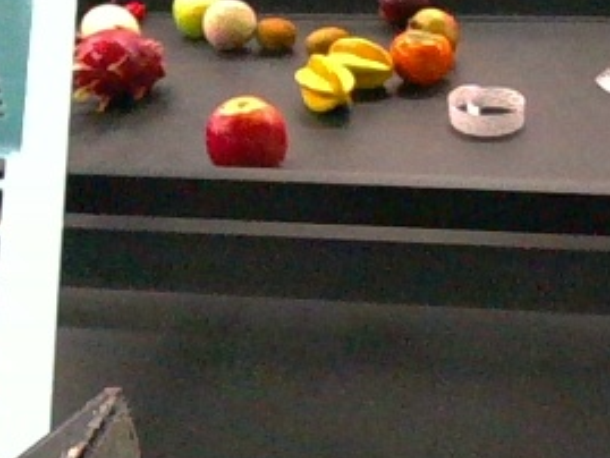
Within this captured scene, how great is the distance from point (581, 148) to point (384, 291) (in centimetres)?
36.9

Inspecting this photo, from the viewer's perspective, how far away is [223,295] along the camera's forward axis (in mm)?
859

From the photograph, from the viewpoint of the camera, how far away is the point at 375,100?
47.45 inches

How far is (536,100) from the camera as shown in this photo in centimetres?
116.6

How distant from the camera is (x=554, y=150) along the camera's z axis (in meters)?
1.046

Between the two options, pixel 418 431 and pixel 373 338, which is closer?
pixel 418 431

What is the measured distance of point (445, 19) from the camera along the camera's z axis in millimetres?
1295

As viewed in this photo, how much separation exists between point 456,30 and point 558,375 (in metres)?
0.806

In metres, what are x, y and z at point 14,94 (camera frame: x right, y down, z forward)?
(-0.151, -0.071, 0.494)

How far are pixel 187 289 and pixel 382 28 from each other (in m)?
0.730

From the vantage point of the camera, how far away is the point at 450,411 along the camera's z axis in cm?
70.3

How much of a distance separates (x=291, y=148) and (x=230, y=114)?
0.093m

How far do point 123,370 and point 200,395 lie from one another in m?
0.077

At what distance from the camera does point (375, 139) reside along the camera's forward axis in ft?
3.633

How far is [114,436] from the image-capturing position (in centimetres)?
9.4

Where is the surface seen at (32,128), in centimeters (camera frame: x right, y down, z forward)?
(-11.1, -4.2, 38.6)

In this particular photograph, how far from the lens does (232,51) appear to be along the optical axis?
4.599 ft

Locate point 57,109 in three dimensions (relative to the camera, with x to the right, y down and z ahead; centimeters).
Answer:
(-10.2, -5.0, 38.9)

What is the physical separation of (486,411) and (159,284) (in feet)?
1.113
